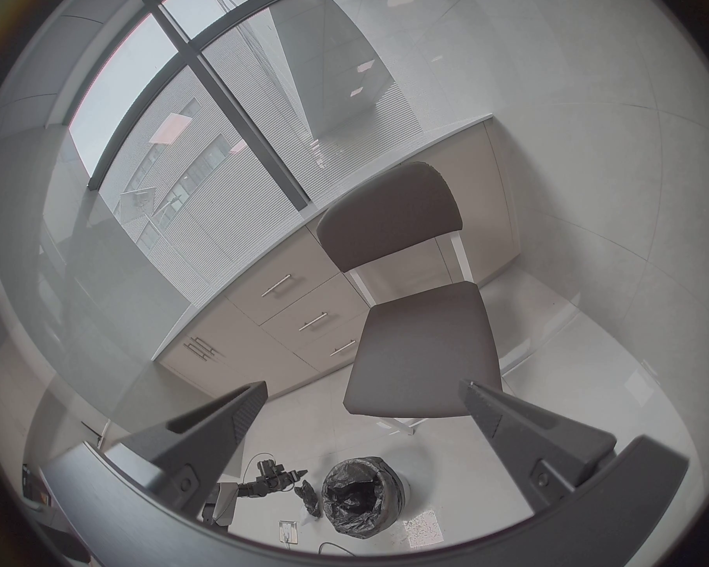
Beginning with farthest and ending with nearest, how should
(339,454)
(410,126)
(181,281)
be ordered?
(181,281)
(410,126)
(339,454)

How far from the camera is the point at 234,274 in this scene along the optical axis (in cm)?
70.6

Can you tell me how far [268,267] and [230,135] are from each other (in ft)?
2.59

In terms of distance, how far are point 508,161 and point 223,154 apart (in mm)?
1338

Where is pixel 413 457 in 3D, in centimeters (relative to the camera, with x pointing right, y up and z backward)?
(22.1, -66.9, -60.8)

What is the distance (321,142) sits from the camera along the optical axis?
0.93 metres

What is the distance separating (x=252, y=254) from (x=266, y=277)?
14.5 centimetres

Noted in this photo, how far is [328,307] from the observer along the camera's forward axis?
0.84 meters

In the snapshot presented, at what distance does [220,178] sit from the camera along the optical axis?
0.91m

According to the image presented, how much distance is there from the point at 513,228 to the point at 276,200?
1199 millimetres

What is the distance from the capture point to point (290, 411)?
1095mm

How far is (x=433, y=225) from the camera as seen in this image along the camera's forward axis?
474 mm

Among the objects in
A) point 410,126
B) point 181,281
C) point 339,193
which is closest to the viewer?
point 339,193

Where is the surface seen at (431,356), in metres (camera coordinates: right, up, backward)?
(0.179, -0.170, -0.434)

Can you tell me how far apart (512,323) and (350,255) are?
78.8cm

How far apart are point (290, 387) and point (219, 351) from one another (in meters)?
0.46

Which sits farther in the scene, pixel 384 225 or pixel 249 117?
pixel 249 117

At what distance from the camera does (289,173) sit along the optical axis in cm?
95.6

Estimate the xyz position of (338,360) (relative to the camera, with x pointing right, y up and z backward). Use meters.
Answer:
(-0.086, -0.405, -1.027)

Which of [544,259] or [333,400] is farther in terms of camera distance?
[333,400]

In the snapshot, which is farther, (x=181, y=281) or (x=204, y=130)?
(x=181, y=281)

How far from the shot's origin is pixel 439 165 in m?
0.60

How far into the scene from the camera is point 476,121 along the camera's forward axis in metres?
0.52
